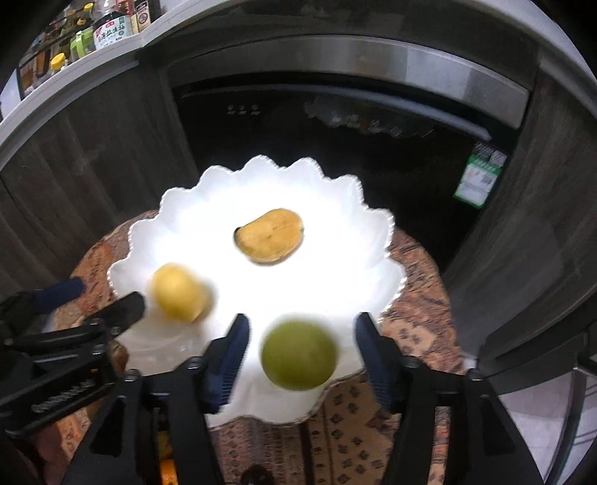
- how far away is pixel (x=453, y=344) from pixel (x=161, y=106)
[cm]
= 66.4
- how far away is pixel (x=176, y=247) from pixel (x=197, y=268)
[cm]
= 4.0
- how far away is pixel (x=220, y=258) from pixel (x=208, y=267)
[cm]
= 1.8
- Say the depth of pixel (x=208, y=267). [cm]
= 25.2
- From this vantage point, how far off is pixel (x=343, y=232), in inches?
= 9.3
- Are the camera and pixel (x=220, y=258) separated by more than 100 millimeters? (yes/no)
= yes
